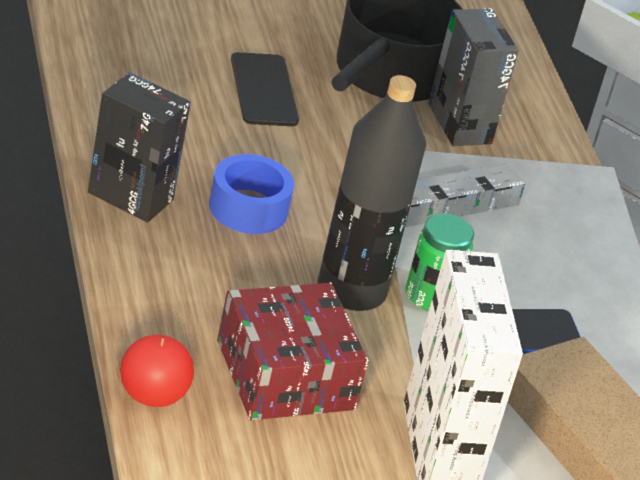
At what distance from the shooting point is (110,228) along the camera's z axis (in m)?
2.716

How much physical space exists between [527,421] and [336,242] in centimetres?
31.3

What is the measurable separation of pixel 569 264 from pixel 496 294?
1.542ft

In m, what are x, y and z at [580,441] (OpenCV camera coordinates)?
(0.295, 0.228, 2.489)

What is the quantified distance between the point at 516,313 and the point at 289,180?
0.332m

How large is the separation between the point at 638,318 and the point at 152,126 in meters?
0.656

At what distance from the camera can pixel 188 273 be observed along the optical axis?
2.677 metres

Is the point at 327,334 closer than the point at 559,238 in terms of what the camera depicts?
Yes

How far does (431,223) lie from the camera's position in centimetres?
265.6

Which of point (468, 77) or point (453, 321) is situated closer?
point (453, 321)

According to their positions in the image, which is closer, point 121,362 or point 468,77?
point 121,362

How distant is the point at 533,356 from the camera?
2586mm

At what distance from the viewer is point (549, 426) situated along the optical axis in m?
2.534

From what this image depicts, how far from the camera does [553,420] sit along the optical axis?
252.5cm

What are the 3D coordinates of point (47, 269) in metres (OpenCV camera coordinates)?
(-0.443, 0.048, 3.572)

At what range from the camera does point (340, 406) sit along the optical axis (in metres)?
2.528

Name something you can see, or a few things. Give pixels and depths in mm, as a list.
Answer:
- phone [264,89]: 2992 mm
- box [462,369]: 2312 mm

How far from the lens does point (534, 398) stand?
100.30 inches
